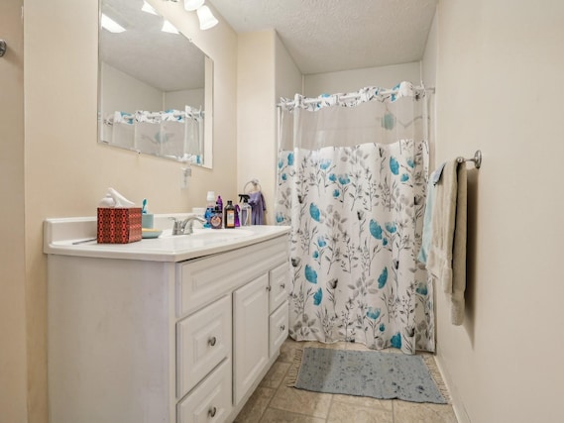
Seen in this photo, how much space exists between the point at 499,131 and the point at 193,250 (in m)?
1.04

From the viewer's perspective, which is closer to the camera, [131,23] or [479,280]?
[479,280]

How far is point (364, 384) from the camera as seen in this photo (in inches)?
66.0

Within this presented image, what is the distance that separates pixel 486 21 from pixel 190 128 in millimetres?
1489

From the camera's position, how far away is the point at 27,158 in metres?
0.98

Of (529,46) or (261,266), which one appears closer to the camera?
(529,46)

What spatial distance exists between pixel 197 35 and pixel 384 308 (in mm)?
2205

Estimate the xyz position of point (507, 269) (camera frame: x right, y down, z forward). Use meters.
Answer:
(0.68, 0.18, 0.90)

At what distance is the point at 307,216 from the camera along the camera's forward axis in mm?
2283

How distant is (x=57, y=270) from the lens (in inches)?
40.0

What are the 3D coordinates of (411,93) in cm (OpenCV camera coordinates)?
(91, -83, 210)

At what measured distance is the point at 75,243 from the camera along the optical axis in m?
1.06

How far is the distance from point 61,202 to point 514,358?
1.52 metres

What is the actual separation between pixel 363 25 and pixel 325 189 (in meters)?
1.23

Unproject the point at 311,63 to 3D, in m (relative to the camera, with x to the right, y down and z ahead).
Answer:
(0.28, -1.37, 2.80)

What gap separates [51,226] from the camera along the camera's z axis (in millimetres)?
1019

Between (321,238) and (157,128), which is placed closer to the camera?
(157,128)

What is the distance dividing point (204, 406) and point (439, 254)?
112 cm

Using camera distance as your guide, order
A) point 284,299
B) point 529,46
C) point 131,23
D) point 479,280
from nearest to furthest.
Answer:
point 529,46, point 479,280, point 131,23, point 284,299

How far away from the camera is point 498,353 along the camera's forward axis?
0.96m

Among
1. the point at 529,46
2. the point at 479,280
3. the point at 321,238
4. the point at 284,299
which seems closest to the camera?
the point at 529,46

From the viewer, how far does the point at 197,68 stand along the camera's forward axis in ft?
6.12

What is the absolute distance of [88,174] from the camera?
1.18 meters
